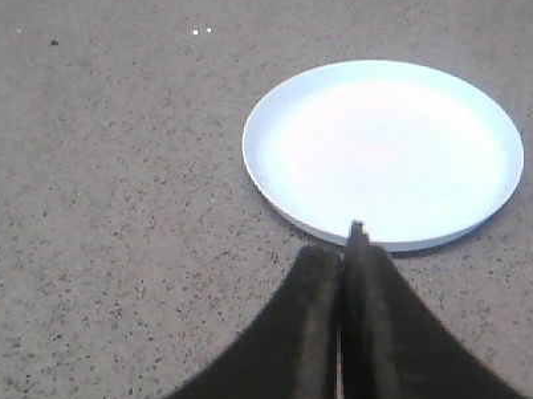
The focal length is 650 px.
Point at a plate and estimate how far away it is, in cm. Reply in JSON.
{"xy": [393, 146], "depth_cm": 45.2}
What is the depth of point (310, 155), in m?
0.44
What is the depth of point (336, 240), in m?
0.38
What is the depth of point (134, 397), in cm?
30.9
